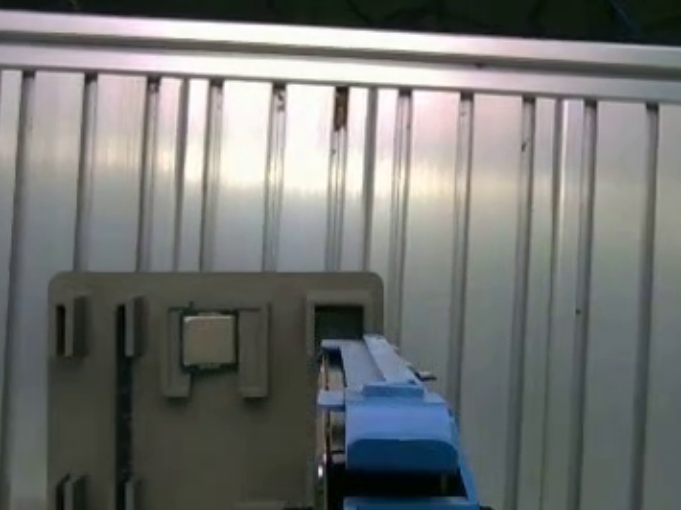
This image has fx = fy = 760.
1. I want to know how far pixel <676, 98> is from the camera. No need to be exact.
around 489 millimetres
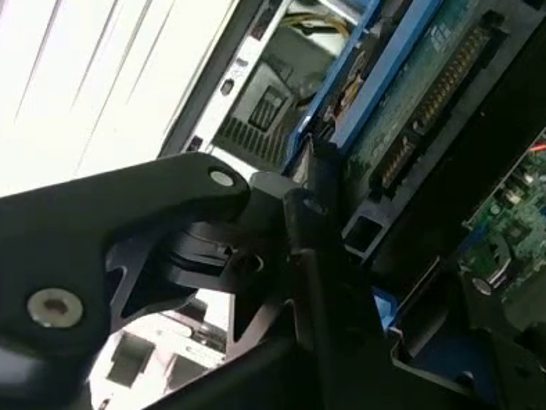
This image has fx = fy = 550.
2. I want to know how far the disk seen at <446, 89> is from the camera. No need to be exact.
around 111 millimetres
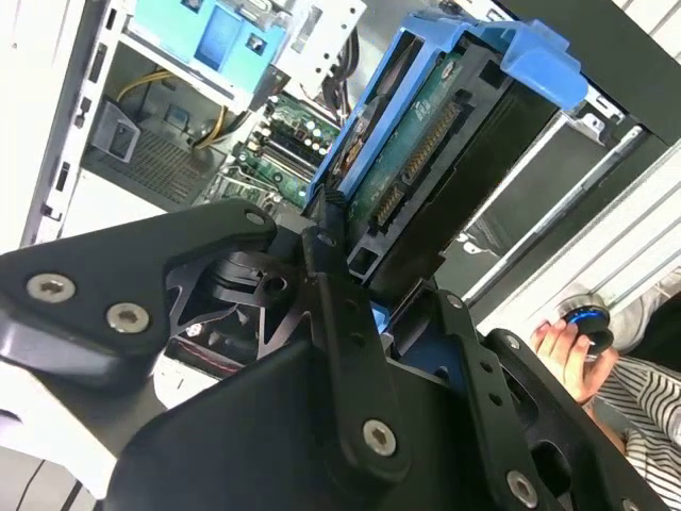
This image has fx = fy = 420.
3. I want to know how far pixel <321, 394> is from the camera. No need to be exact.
around 70 millimetres
